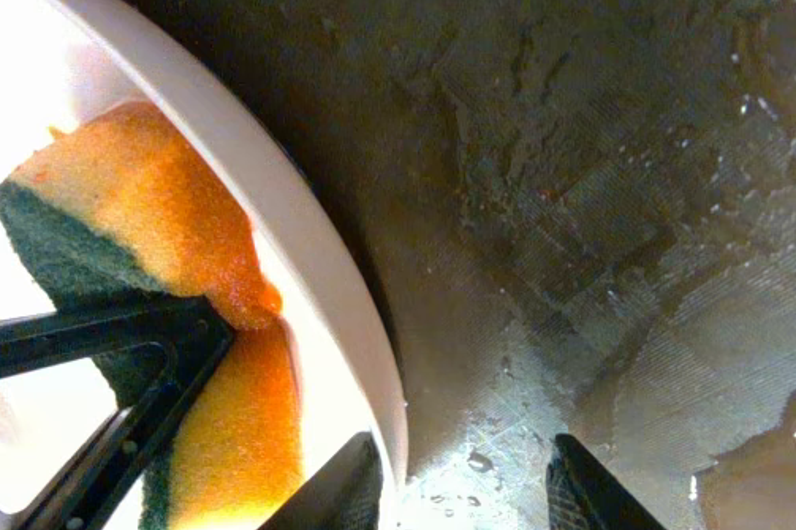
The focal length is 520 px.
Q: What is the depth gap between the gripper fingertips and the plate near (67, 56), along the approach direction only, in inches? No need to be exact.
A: 2
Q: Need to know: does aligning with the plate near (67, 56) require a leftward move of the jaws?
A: yep
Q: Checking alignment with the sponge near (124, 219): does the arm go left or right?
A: left
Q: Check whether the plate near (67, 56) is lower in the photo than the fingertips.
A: nope
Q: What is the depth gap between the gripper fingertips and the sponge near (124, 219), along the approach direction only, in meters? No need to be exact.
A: 0.02
